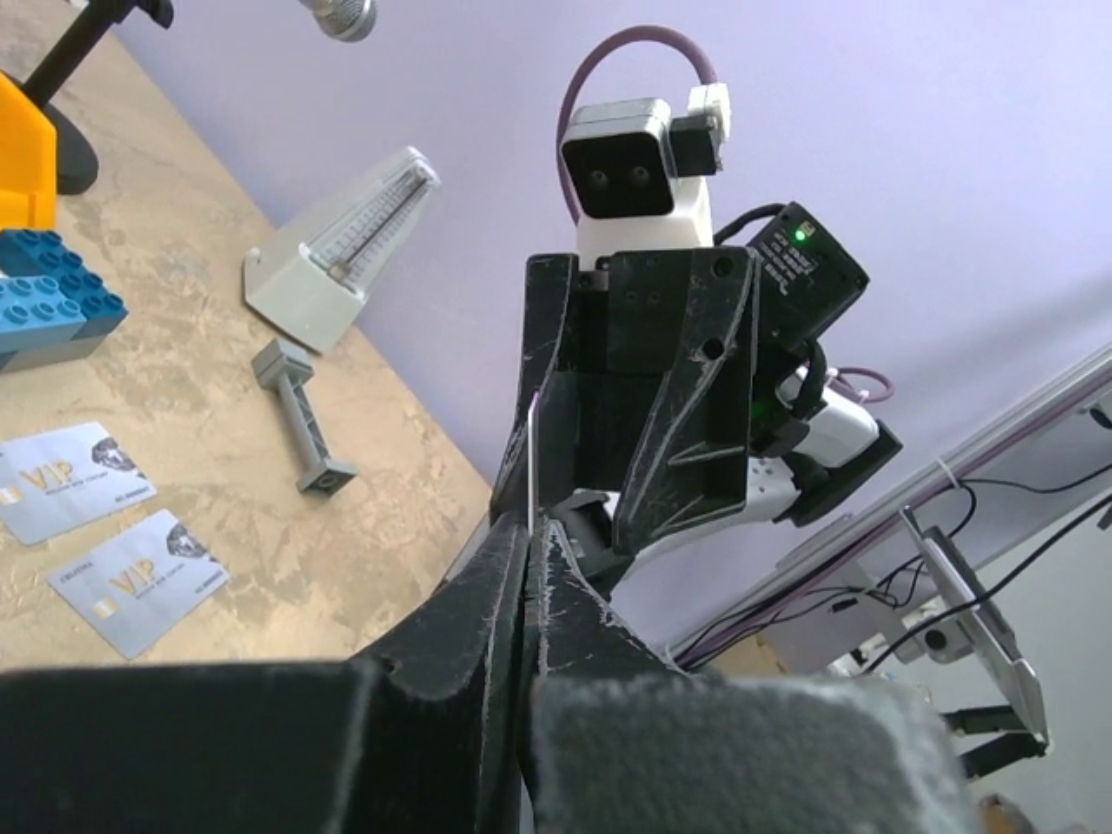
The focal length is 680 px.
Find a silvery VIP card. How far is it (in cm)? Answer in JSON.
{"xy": [136, 586], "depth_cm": 33.6}
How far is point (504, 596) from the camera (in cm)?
9.8
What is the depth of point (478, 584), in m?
0.10
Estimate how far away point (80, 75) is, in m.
0.63
